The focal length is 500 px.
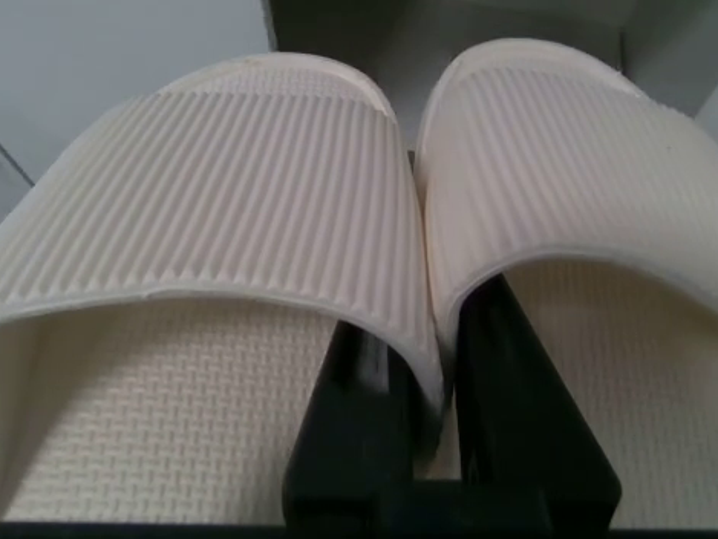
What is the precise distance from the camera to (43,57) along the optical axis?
36.4 centimetres

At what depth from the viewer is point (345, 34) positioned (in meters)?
0.553

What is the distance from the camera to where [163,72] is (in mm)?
351

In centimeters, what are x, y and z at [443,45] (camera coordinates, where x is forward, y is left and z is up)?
(53.7, -9.3, 24.5)

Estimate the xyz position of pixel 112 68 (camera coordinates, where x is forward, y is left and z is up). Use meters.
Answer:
(0.357, 0.172, 0.141)

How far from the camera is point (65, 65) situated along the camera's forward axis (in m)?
0.365

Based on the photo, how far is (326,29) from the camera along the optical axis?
1.826 ft

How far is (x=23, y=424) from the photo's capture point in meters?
0.121

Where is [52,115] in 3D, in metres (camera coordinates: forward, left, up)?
(0.412, 0.245, 0.124)

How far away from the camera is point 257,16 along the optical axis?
299 millimetres

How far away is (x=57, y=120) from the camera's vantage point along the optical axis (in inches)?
16.38

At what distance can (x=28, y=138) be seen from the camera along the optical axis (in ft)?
1.459
